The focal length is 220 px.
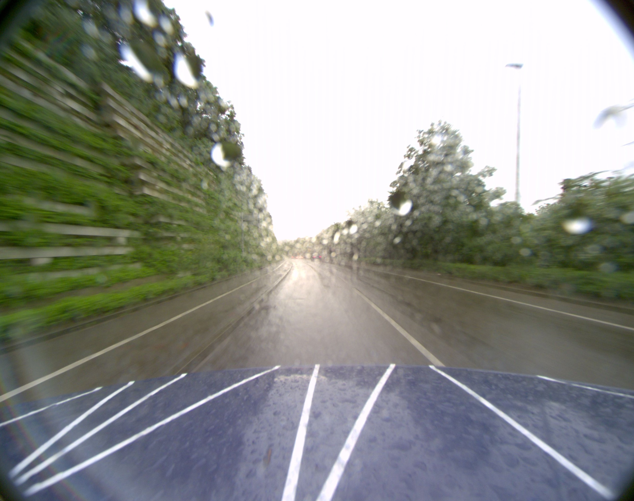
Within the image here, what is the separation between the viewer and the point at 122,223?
7.60 m

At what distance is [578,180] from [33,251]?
17174mm

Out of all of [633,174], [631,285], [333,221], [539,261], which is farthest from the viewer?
[333,221]

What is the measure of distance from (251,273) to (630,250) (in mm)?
16888

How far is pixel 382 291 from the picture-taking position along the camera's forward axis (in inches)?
342

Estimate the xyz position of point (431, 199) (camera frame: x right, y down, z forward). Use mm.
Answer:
(5995, -2844, 11799)

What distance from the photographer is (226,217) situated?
1849 centimetres

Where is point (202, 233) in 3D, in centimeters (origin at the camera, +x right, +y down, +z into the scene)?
(-641, -108, 1230)

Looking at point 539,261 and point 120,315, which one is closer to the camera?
point 120,315

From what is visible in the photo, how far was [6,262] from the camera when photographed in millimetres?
4712

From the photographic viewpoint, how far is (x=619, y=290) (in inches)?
196

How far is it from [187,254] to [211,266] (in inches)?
66.6

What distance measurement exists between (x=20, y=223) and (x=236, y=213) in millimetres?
18562

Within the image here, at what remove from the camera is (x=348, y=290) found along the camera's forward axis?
9150 mm

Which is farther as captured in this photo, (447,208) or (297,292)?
(447,208)

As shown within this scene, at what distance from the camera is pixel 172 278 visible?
28.8 ft

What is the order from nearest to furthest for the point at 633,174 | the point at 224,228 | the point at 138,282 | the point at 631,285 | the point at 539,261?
the point at 631,285 < the point at 138,282 < the point at 539,261 < the point at 633,174 < the point at 224,228

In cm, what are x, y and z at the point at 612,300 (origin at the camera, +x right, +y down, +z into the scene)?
(667, 108, 504)

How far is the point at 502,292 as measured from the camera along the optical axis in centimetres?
739

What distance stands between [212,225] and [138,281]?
23.4ft

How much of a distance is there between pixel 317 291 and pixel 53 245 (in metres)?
7.82

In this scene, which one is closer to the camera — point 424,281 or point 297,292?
point 297,292

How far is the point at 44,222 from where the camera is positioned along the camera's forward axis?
5584mm
